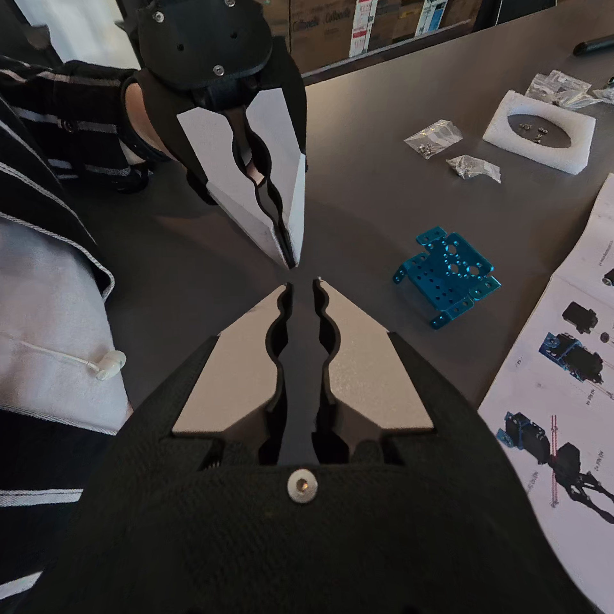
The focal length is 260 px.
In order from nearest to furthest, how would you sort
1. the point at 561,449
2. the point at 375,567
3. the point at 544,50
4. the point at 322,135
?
1. the point at 375,567
2. the point at 561,449
3. the point at 322,135
4. the point at 544,50

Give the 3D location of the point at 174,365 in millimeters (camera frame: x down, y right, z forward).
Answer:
(43, -99, 192)

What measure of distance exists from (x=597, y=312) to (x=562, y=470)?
0.14 m

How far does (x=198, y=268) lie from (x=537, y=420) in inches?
11.46

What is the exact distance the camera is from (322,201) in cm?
27.2

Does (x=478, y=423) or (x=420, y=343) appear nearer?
(x=478, y=423)

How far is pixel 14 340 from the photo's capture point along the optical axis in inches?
5.08

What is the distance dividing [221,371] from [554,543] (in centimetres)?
22.7

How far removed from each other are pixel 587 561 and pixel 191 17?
1.270ft

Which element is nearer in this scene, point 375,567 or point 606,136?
point 375,567

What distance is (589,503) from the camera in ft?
0.54

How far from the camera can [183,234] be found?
0.24 m

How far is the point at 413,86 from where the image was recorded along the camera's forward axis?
0.38m

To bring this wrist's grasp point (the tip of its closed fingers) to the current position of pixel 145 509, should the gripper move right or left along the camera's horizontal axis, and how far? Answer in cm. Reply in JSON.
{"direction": "left", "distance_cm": 2.8}

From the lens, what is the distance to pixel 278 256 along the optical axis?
0.493 ft

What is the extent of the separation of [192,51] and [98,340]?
181 millimetres

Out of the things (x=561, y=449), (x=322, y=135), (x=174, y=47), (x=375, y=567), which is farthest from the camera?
(x=322, y=135)

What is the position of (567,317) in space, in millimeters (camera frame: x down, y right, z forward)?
(9, 222, 220)

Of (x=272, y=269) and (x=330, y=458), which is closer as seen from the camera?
(x=330, y=458)

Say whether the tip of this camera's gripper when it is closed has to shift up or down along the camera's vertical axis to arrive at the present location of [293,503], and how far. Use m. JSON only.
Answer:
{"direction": "down", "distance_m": 0.050}

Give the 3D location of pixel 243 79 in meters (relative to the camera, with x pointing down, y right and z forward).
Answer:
(-0.130, -0.036, 0.148)

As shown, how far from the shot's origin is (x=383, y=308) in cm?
22.0

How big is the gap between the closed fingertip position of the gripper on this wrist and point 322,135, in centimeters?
26.3

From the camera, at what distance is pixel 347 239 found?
251 mm

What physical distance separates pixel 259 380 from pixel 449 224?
0.27 m

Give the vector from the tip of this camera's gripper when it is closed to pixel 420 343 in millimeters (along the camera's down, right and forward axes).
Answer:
(42, 93, 55)

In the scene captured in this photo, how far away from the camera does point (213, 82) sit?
0.14m
